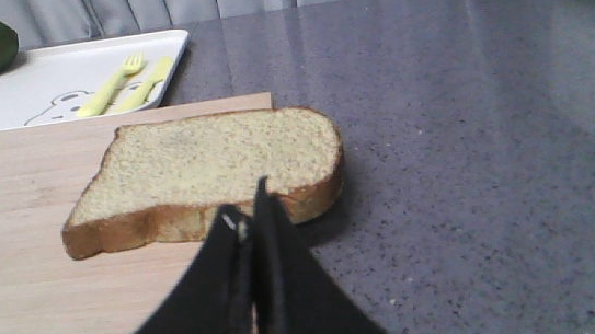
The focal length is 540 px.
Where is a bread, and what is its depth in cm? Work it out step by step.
Position in the image: (162, 182)
Endpoints: (81, 196), (342, 154)
Size in pixels = √((342 - 81)² + (196 - 154)²) = 264 px
True size ≈ 13.9 cm
Depth = focal length × true size / size in pixels = 540 × 13.9 / 264 = 28.4 cm
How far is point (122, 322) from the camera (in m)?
0.222
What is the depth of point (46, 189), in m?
0.339
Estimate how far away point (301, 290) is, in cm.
7.8
